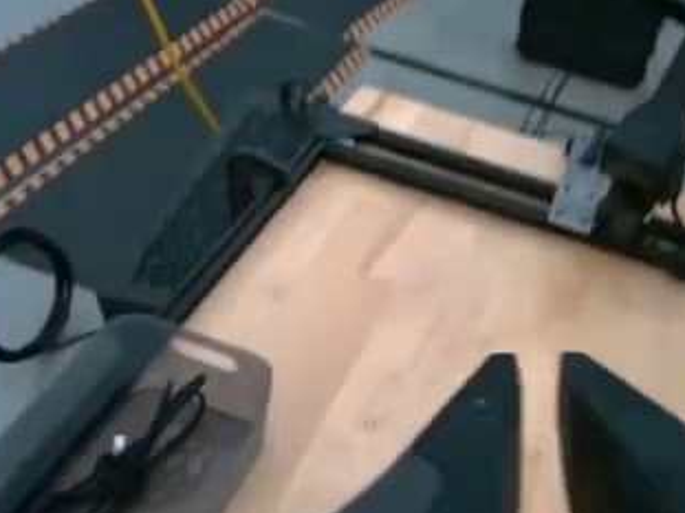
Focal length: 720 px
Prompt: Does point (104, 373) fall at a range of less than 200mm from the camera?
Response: No.

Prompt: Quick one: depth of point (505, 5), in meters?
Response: 3.17m.

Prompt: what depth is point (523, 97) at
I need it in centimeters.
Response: 263cm.

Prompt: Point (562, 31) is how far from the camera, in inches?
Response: 105in.

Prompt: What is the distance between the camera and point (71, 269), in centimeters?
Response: 176cm.

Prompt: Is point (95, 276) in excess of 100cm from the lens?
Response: Yes.

